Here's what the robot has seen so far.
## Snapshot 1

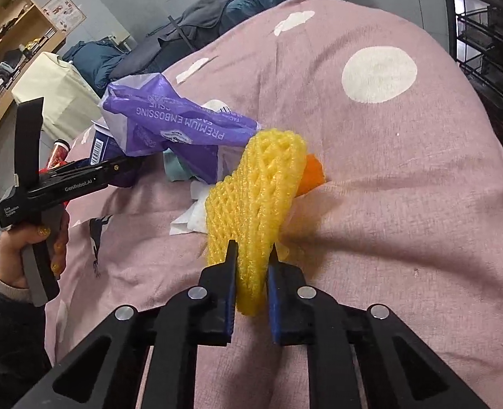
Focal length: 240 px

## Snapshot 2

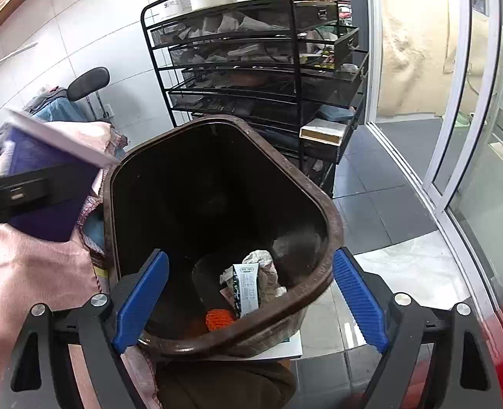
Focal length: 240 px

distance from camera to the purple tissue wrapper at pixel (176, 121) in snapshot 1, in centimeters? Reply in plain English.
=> 15.5 cm, roughly.
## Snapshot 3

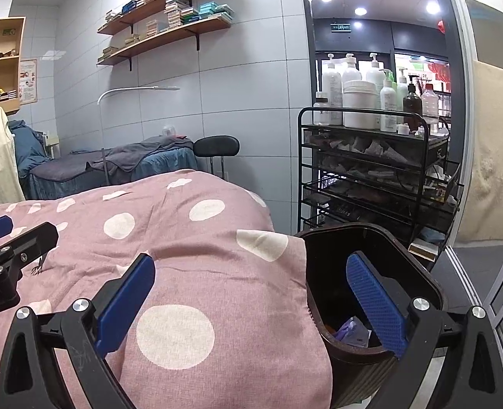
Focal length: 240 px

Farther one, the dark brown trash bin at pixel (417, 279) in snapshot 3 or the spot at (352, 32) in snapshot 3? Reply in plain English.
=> Probably the spot at (352, 32) in snapshot 3.
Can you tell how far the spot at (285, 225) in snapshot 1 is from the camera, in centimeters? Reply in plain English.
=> It's about 13.7 cm away.
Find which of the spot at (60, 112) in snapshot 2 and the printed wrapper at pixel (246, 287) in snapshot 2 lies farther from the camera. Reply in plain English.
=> I think the spot at (60, 112) in snapshot 2.
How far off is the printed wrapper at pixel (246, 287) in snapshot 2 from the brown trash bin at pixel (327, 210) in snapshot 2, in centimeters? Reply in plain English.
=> Somewhere around 24.5 cm.
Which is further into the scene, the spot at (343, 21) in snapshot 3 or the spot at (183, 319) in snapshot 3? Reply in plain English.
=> The spot at (343, 21) in snapshot 3, by depth.
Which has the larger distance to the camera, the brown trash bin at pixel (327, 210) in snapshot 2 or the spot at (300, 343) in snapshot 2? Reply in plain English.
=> The spot at (300, 343) in snapshot 2 is the farther one.
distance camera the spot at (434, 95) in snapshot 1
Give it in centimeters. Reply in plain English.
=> 11.7 cm from the camera.
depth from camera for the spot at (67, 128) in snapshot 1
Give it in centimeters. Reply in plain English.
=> Around 118.6 cm.
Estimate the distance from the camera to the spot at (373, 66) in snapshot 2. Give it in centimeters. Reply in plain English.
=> It's about 109.8 cm away.
